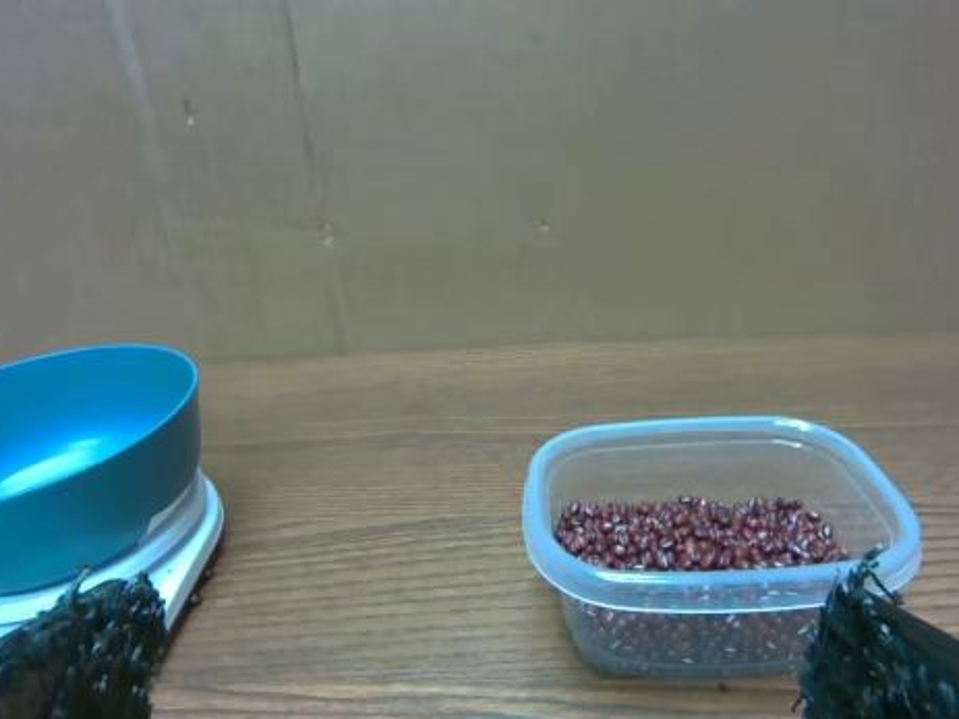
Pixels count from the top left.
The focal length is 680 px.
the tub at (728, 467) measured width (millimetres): 152
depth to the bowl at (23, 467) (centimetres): 40
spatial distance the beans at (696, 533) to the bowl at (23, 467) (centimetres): 39
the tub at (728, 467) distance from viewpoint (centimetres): 35
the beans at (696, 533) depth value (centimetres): 31
